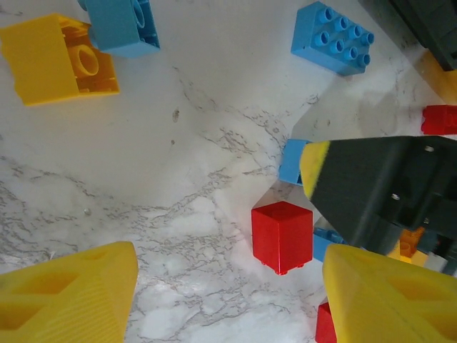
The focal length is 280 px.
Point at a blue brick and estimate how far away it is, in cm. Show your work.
Location: (289, 169)
Endpoints: (289, 182), (296, 139)
Size in the image = sqrt((296 - 289)^2 + (182 - 139)^2) = 44 px
Physical size ≈ 3.1 cm
Depth = focal length * physical size / size in the image = 280 * 3.1 / 44 = 19.7 cm
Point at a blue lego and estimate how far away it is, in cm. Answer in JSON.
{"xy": [330, 41], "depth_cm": 19.7}
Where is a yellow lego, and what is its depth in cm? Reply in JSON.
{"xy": [50, 53], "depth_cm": 11.2}
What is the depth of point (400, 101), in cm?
28.6
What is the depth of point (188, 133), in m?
0.175
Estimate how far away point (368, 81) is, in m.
0.256
